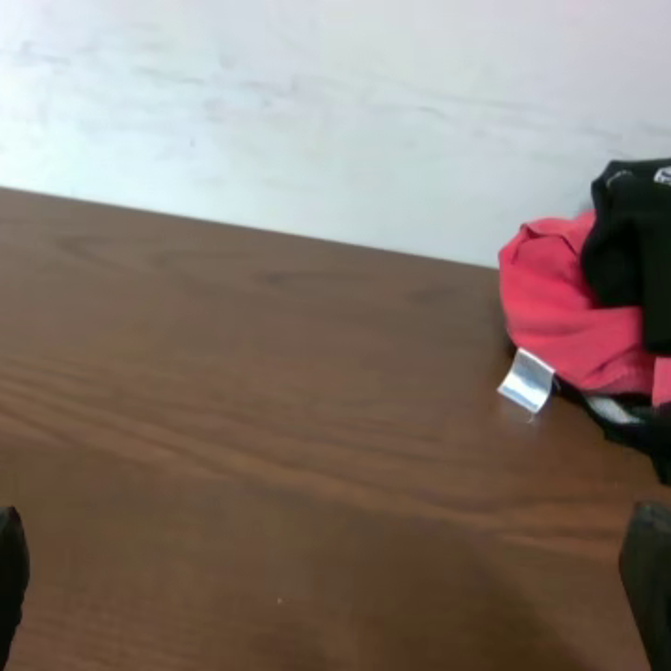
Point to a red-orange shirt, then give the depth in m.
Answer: (576, 308), 0.411 m
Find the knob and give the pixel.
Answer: This image doesn't seem to have a knob in it.
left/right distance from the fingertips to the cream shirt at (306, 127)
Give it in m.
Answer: I can't find the cream shirt in this picture.
